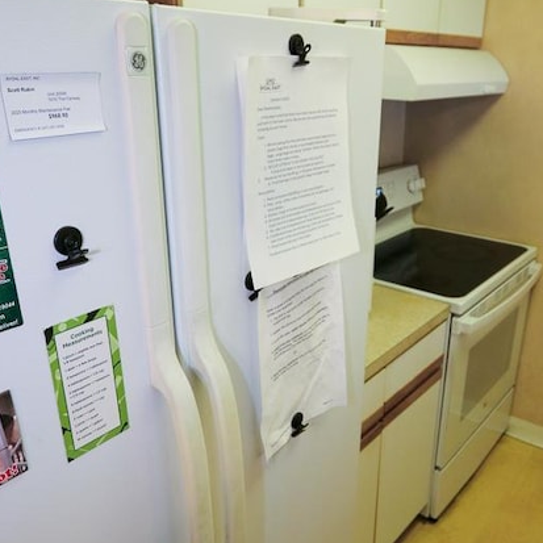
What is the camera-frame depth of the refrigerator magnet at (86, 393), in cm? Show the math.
Edge pixels: (76, 317), (99, 446)
Physical size parallel to the image plane ≈ 15.4 cm
Size in the image = √((99 - 76)² + (446 - 317)²) = 131 px
Focal length ≈ 590 px
Distance from the camera = focal length · physical size / size in the image = 590 · 15.4 / 131 = 69.4 cm
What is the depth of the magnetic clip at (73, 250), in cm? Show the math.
Edge pixels: (67, 225), (67, 269)
Physical size parallel to the image plane ≈ 4.7 cm
Size in the image = 269 - 225 = 44 px
Distance from the camera = focal length · physical size / size in the image = 590 · 4.7 / 44 = 63.0 cm
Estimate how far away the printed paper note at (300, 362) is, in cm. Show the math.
Edge pixels: (336, 264), (267, 460)
Physical size parallel to the image plane ≈ 35.8 cm
Size in the image = √((336 - 267)² + (460 - 264)²) = 208 px
Distance from the camera = focal length · physical size / size in the image = 590 · 35.8 / 208 = 101.5 cm
